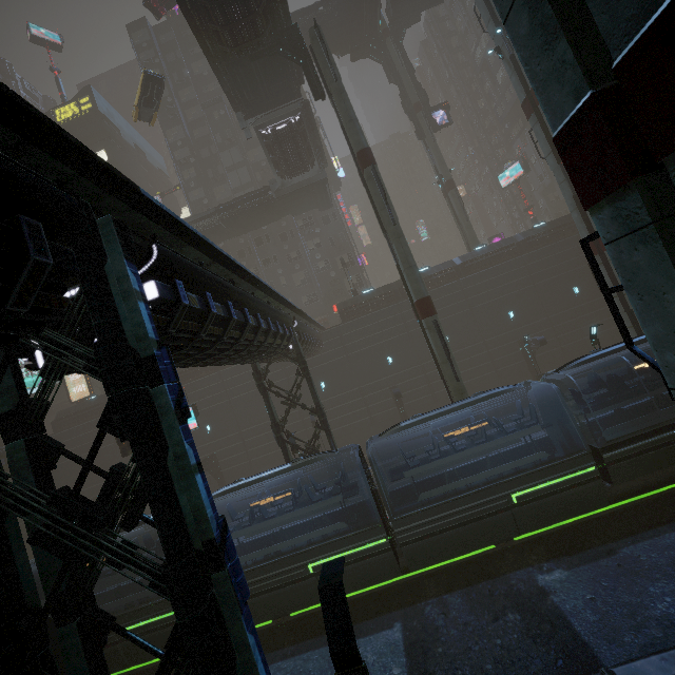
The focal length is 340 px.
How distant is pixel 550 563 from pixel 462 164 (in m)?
76.2

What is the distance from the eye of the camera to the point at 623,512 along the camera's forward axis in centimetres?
1348

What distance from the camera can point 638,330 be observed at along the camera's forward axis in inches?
716

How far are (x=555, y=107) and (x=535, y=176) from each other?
5773 centimetres

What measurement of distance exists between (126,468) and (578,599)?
1354 centimetres

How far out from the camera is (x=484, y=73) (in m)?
52.8

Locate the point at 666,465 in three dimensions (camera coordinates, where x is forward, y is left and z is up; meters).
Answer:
(12.52, -12.18, -4.75)

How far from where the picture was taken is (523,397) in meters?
30.2

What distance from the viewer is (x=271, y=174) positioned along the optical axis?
147 ft

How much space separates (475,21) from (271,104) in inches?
1712

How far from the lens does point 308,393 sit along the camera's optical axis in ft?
104

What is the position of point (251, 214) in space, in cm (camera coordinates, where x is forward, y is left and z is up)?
(3494, 890, 1272)

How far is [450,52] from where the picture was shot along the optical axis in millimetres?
56125

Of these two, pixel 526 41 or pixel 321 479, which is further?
pixel 321 479

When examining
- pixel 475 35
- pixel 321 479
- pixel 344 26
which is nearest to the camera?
pixel 321 479

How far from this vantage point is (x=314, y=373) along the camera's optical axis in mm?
31422

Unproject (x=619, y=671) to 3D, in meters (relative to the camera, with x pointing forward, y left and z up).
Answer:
(7.68, -6.42, -7.59)

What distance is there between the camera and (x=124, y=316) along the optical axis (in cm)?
504

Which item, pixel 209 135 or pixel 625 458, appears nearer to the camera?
pixel 625 458

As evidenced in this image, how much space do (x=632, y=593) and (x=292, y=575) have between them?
11.2 metres

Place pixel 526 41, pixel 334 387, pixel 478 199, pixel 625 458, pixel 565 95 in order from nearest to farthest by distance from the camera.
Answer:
pixel 565 95 < pixel 526 41 < pixel 625 458 < pixel 334 387 < pixel 478 199

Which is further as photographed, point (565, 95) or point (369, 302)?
point (369, 302)

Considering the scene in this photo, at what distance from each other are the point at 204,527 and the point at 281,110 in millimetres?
31689
